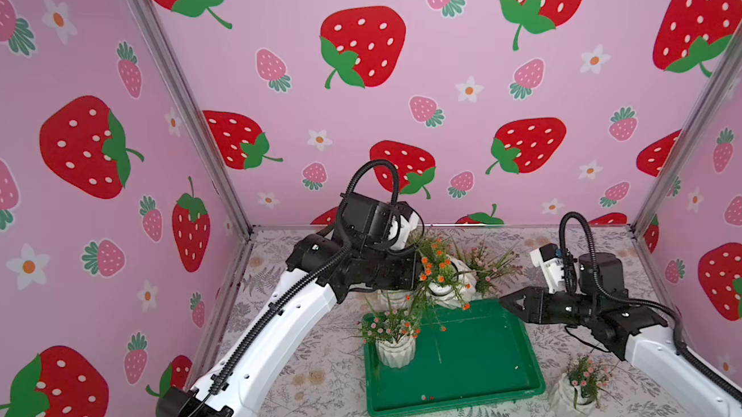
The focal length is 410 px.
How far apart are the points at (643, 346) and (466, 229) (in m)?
0.734
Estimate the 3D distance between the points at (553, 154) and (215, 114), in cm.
84.6
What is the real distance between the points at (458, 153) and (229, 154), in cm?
59.5
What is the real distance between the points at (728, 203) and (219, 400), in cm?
104.4
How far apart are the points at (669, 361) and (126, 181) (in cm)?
95.1
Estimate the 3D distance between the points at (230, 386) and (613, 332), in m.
0.517
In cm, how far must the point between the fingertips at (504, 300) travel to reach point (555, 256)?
13.4
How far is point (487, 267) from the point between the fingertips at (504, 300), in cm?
15.5
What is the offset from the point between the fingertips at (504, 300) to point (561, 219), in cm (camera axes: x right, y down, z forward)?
7.2, -14.6, -12.0
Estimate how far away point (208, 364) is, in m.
0.982
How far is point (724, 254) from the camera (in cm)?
92.4
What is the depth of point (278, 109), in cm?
97.0
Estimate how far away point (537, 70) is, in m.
0.920
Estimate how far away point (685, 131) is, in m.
1.016
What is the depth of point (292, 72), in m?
0.922
